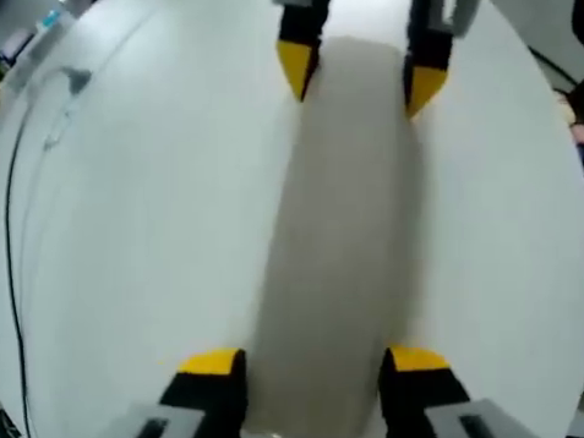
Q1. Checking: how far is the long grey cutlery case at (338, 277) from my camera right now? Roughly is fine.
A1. roughly 10cm

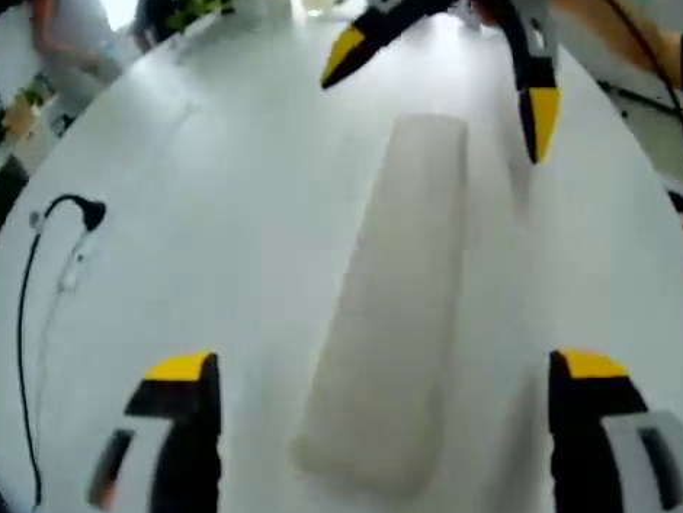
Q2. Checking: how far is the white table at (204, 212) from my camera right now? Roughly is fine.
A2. roughly 24cm

